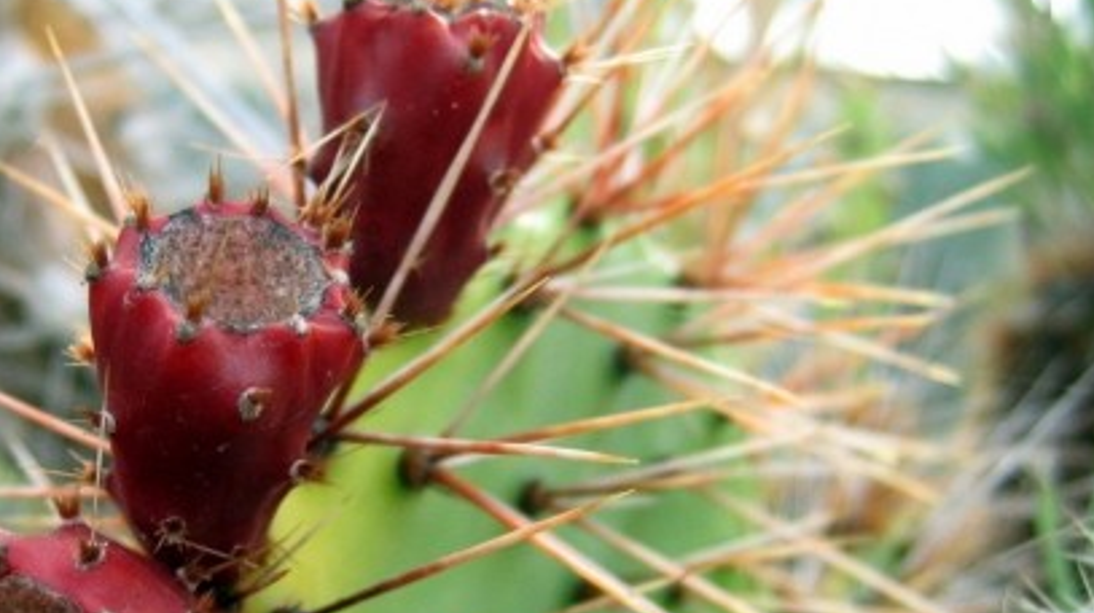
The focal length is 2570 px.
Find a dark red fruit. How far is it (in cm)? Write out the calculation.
Location: (216, 372)
Opposite edges: (189, 576), (237, 205)
Size in the image = √((237 − 189)² + (576 − 205)²) = 374 px
Actual size ≈ 4.1 cm
Distance = focal length × actual size ÷ size in the image = 2570 × 4.1 ÷ 374 = 28.2 cm
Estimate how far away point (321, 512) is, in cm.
33.7
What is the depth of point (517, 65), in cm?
32.5
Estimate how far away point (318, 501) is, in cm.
33.7
